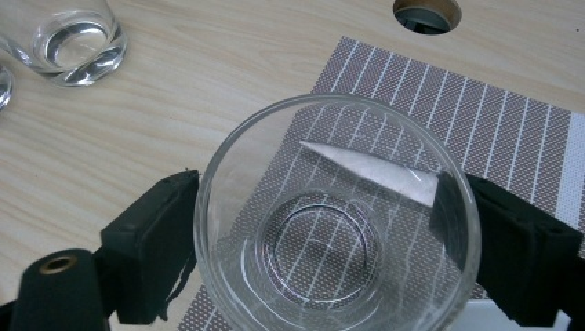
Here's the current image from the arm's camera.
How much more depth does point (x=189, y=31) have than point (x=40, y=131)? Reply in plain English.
Behind point (x=40, y=131), at a greater camera distance, sits point (x=189, y=31), by 3.1 cm.

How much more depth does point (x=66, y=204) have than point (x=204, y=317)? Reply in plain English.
Behind point (x=204, y=317), at a greater camera distance, sits point (x=66, y=204), by 2.7 cm.

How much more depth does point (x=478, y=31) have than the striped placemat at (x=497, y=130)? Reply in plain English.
Behind the striped placemat at (x=497, y=130), at a greater camera distance, sits point (x=478, y=31), by 3.3 cm.

